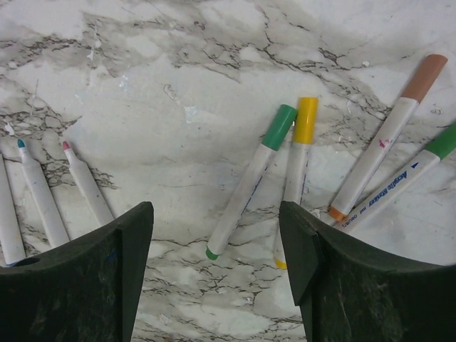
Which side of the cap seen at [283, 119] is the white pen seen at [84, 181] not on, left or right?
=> Right
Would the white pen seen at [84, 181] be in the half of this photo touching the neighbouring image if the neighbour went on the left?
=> Yes
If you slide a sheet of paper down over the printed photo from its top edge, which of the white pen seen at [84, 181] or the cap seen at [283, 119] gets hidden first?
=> The cap
